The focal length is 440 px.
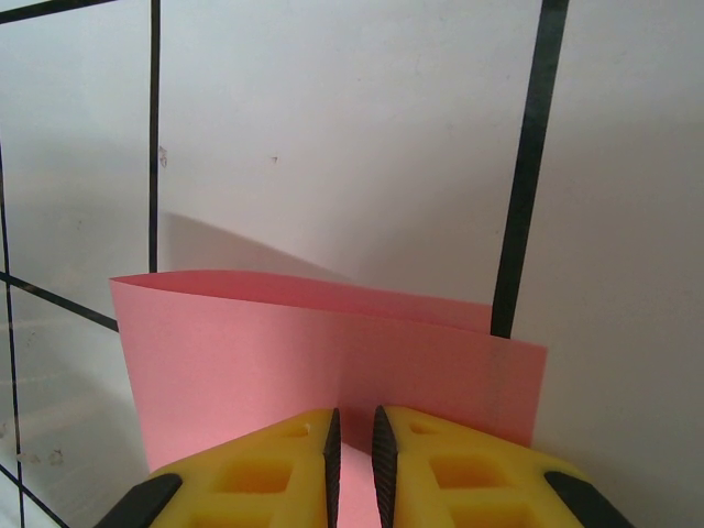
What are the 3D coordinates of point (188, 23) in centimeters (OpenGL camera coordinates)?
(-4.1, 6.2, -10.8)

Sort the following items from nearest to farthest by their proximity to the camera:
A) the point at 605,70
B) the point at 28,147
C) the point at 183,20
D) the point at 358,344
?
1. the point at 605,70
2. the point at 358,344
3. the point at 183,20
4. the point at 28,147

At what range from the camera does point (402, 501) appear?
0.209ft

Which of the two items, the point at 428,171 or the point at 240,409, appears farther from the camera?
the point at 240,409

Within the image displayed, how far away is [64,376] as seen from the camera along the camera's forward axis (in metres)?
0.167

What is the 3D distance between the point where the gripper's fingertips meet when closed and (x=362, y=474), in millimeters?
10

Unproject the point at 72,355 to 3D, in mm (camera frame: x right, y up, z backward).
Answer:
(-105, -33, -162)

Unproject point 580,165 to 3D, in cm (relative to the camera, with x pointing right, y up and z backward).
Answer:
(3.6, 1.6, -6.8)

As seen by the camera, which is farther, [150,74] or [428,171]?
[150,74]

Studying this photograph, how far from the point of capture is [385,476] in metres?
0.083

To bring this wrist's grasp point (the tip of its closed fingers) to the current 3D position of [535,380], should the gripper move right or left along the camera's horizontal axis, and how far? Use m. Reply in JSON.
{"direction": "right", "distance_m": 0.030}

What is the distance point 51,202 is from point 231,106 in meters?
0.096

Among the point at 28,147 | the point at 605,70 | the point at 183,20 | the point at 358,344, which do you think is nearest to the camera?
the point at 605,70

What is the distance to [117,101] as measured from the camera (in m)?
0.128

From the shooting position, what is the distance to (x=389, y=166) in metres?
0.085

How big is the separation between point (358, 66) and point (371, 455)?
0.262 ft

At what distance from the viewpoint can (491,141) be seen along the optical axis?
0.075m

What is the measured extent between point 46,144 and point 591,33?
168 mm

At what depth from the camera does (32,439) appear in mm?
189

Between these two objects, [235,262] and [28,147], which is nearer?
[235,262]

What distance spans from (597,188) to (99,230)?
14.2 centimetres

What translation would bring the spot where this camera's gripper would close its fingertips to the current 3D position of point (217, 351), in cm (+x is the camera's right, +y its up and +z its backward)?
(-3.3, 1.5, -0.8)

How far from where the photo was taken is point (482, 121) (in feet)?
0.246

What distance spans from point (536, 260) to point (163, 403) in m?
0.099

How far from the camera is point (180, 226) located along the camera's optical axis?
11.9cm

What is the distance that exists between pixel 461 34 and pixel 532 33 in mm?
12

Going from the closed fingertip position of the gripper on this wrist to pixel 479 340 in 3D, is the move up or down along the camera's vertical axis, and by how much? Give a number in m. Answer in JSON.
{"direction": "up", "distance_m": 0.021}
